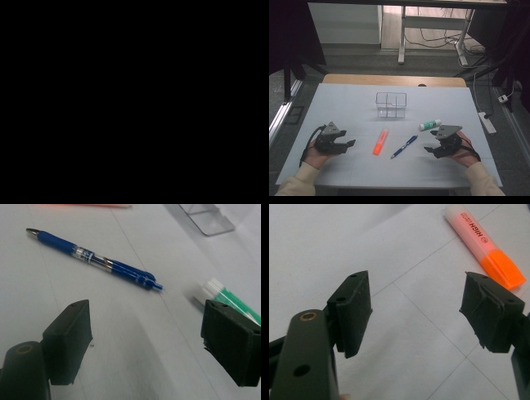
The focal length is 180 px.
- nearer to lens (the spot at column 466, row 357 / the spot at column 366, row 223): The spot at column 466, row 357
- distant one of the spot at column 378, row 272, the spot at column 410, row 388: The spot at column 378, row 272
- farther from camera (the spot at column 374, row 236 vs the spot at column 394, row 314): The spot at column 374, row 236
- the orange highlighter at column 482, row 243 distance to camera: 17.7 cm
